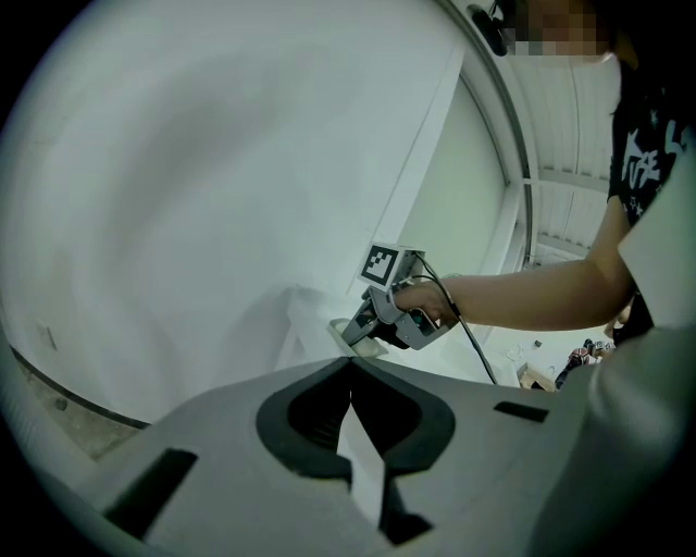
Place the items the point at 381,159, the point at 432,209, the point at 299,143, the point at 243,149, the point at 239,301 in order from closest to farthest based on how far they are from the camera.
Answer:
1. the point at 243,149
2. the point at 299,143
3. the point at 239,301
4. the point at 381,159
5. the point at 432,209

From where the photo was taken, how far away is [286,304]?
15.30 inches

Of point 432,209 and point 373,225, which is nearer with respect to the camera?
point 373,225

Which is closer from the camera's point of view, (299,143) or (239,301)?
(299,143)

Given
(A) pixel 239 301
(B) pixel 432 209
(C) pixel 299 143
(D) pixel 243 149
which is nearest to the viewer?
(D) pixel 243 149

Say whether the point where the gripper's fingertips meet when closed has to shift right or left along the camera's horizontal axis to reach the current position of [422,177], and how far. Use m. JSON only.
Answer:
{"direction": "right", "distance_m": 0.234}

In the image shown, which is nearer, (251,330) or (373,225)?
(251,330)

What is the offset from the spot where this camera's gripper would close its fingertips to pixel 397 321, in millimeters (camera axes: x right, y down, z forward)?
(59, 7, 106)

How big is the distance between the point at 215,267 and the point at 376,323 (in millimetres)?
333

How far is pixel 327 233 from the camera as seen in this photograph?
15.20 inches

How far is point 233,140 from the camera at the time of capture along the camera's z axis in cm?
22.3

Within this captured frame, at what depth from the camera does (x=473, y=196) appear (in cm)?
90.2

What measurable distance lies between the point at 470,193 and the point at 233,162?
1.256 m

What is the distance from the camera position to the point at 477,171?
872 mm

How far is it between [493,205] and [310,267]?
1.659 m

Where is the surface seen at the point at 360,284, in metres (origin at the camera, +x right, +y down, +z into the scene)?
(0.034, 0.021, 0.483)

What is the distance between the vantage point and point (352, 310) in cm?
45.6

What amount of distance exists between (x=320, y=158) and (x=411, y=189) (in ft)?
0.980

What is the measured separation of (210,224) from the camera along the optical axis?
0.844 feet

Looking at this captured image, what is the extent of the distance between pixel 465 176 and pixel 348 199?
3.170ft

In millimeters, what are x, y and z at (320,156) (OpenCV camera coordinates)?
(-64, -271, 315)

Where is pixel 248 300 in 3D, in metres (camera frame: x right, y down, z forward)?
(-0.231, 0.054, 0.342)

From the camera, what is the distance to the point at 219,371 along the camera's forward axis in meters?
0.345

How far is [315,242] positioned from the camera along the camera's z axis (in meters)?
0.379

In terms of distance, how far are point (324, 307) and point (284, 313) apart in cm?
10.4

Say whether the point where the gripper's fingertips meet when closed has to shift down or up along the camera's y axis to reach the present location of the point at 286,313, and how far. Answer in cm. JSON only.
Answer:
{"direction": "down", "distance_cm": 3.9}

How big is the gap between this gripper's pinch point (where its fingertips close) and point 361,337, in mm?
151
